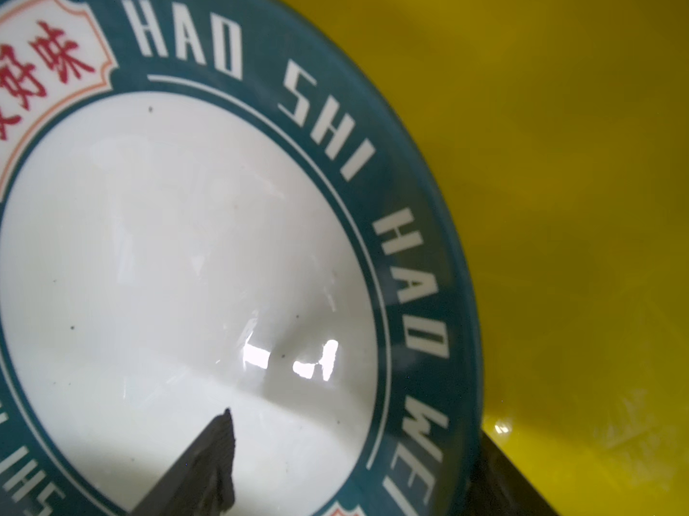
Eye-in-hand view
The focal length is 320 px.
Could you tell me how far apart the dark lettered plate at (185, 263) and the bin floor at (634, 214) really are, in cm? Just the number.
13.1

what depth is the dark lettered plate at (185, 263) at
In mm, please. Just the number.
106

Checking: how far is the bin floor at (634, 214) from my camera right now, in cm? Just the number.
8.8

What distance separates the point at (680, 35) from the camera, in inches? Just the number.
3.0

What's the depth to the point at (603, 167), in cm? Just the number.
8.7

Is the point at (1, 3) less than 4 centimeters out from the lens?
No.

